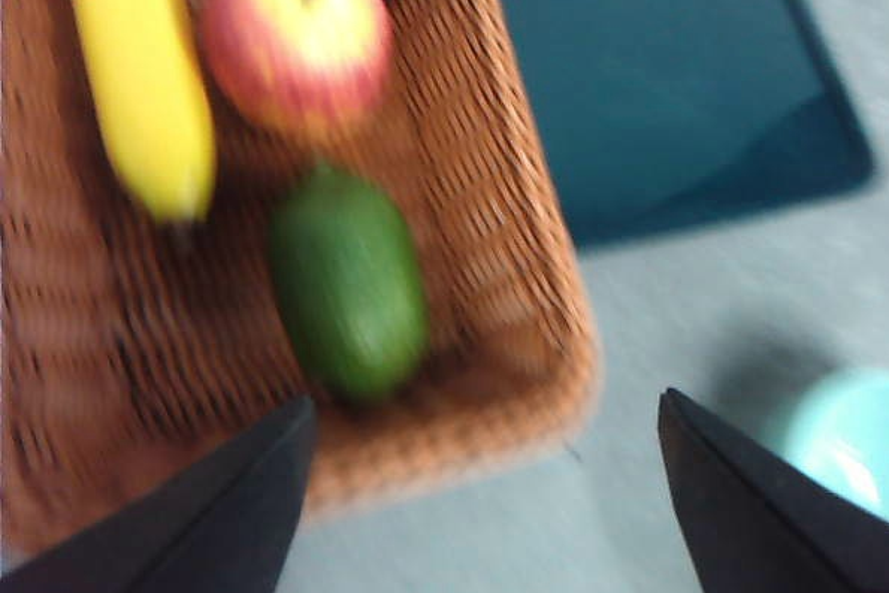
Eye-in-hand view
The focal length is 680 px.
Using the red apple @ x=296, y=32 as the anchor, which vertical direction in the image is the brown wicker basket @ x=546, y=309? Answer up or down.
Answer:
down
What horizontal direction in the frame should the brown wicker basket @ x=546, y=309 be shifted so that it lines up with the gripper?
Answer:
left
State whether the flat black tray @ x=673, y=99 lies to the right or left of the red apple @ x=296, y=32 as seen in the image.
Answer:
right
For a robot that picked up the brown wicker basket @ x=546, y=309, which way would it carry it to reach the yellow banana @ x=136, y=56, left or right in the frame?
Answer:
left
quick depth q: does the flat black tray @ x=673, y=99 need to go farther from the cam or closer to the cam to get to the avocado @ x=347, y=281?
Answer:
closer
